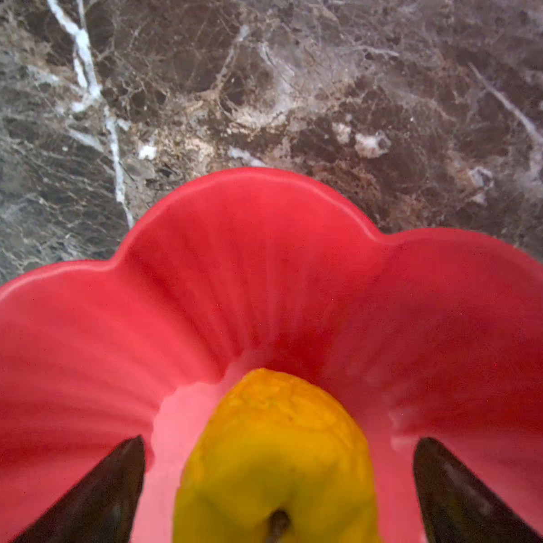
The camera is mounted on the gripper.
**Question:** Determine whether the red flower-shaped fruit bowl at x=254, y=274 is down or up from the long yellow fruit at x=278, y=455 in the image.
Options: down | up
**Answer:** up

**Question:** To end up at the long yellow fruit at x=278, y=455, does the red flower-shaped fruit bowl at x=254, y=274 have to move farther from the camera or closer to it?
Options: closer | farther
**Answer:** closer

